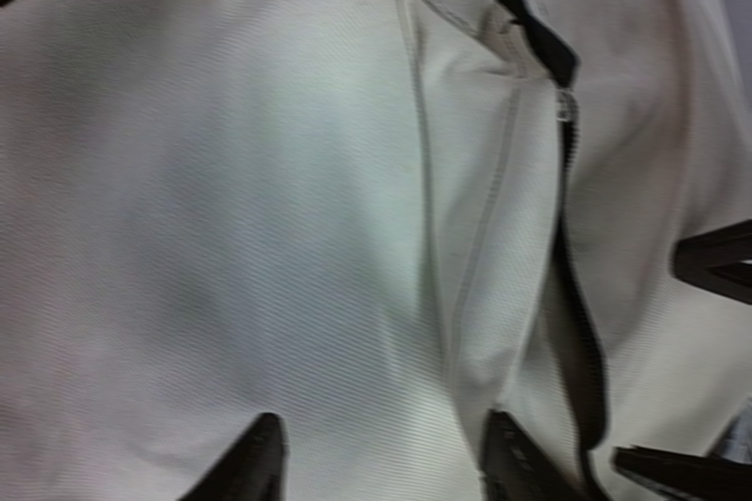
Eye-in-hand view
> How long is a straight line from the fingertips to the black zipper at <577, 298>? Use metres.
0.070 m
